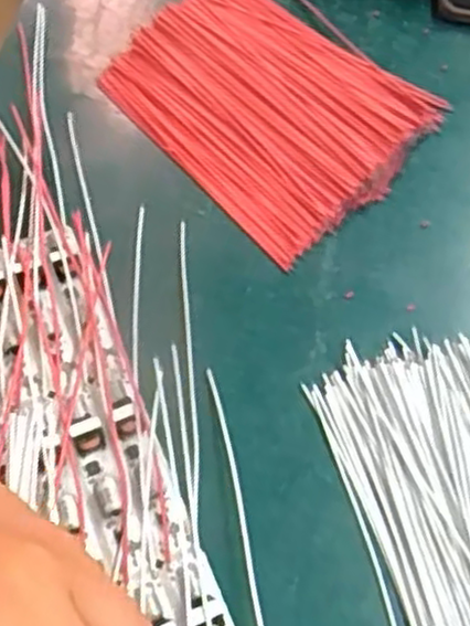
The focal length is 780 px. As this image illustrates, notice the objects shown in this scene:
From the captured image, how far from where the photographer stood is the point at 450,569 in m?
0.261

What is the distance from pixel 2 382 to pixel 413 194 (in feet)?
0.650

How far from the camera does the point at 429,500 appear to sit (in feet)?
0.892

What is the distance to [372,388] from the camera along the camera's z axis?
0.983 feet

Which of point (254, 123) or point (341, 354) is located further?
point (254, 123)

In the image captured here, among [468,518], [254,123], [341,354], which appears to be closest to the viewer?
[468,518]

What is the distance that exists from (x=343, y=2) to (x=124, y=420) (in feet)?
0.896

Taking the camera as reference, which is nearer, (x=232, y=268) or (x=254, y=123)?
(x=232, y=268)

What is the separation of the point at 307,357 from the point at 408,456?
0.193 ft

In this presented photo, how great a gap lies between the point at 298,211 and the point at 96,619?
19.9 centimetres

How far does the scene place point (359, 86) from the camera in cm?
37.6

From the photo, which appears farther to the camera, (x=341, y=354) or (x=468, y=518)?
(x=341, y=354)

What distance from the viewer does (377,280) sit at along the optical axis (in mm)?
334

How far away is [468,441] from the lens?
0.279 meters

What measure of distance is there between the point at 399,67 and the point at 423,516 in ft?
0.786

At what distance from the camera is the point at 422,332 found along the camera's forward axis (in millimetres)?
318

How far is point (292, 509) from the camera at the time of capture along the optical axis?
0.285 metres

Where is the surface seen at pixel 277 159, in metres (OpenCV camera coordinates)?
(0.020, -0.072, 0.362)

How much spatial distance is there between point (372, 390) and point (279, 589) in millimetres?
80

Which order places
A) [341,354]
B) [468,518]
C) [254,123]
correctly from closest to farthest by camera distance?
1. [468,518]
2. [341,354]
3. [254,123]

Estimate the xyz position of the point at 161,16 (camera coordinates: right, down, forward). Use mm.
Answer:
(-37, -153, 400)

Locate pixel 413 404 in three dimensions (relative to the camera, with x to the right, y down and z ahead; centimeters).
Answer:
(6.8, 3.5, 29.2)

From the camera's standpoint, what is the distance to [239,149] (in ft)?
1.208
